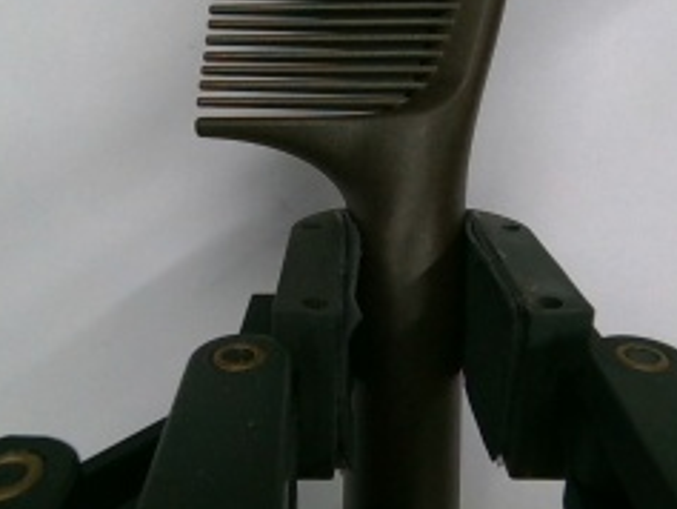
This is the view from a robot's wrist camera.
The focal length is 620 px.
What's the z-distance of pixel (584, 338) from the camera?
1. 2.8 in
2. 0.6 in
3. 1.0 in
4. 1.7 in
1
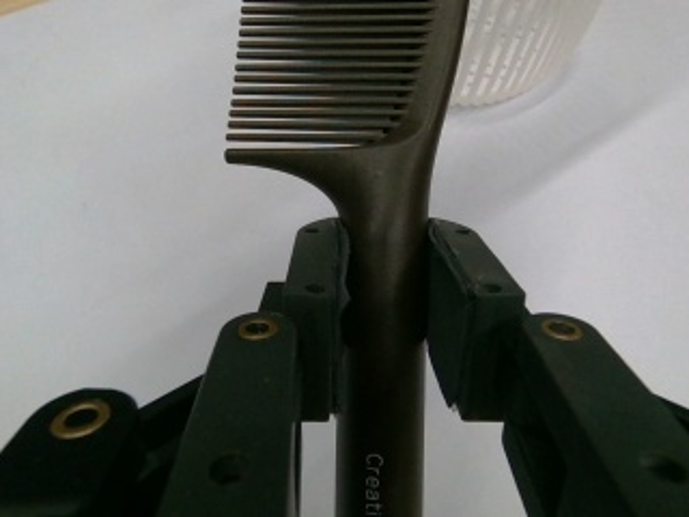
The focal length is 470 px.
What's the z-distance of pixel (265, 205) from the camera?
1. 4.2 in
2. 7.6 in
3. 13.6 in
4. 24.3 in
2
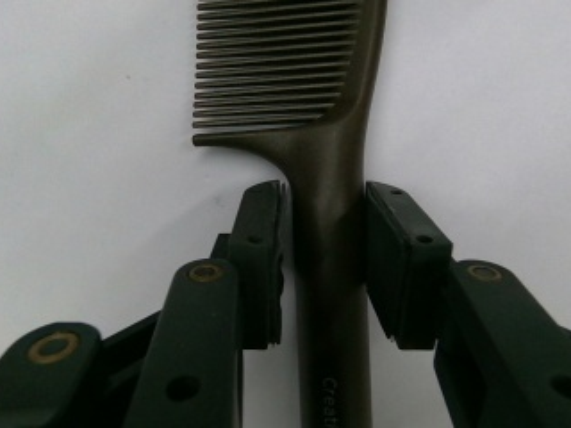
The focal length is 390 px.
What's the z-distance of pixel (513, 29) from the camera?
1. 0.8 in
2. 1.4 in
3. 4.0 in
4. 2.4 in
3
